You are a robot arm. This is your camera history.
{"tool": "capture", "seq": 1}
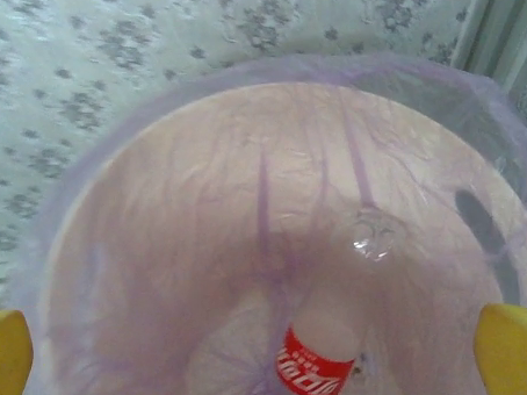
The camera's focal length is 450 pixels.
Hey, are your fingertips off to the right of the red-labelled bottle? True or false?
false

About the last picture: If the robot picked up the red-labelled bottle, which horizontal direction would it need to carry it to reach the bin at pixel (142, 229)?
left

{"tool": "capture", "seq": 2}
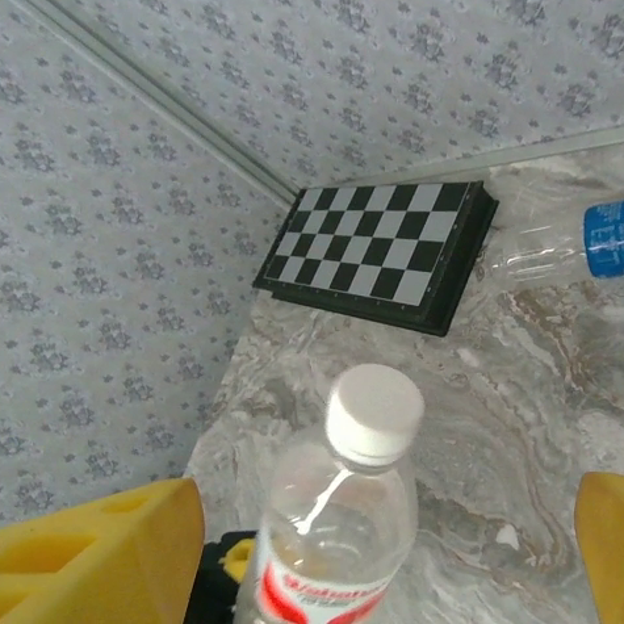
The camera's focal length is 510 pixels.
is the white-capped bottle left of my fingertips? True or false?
true

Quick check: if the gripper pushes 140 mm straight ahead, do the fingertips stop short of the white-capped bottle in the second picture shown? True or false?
false

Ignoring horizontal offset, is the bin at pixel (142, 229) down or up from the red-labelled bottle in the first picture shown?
up

